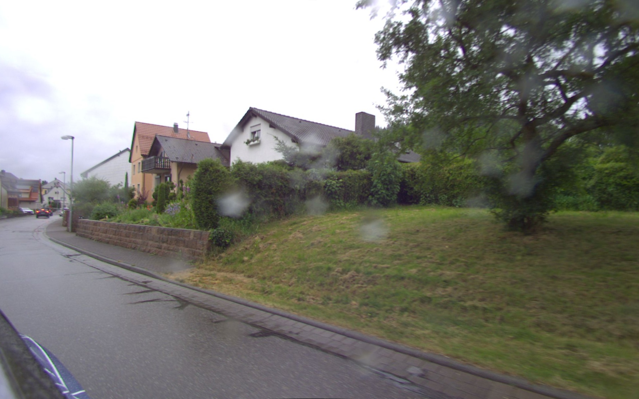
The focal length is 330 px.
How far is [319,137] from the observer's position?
2047 cm

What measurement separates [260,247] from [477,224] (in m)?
5.22

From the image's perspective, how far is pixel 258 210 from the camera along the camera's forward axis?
33.6ft

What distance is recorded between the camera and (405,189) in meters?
16.9

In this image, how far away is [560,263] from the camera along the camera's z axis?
496 centimetres

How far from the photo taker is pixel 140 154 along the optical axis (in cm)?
4134

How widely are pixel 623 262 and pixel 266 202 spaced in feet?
26.9

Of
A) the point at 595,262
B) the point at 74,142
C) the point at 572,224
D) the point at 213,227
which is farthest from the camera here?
the point at 74,142

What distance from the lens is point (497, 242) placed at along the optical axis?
6.04 metres

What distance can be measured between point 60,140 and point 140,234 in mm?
16110

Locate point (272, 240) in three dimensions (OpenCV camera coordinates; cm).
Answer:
(-112, 109, 889)

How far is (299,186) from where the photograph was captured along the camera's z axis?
36.2ft

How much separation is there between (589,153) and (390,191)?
7.90 meters

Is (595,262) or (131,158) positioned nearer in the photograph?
(595,262)

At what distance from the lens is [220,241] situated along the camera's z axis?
8962 mm

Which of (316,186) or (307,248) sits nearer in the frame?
(307,248)

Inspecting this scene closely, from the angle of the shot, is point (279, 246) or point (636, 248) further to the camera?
point (279, 246)

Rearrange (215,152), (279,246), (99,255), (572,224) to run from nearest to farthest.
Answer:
(572,224) < (279,246) < (99,255) < (215,152)

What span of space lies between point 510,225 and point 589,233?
4.02 feet

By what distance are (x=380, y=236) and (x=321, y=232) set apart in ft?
6.06

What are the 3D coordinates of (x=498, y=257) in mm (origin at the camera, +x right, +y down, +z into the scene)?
(3057, 963, 5531)

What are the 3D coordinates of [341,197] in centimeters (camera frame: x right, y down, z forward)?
(103, -4, 1275)

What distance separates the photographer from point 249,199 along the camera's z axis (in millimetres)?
10117
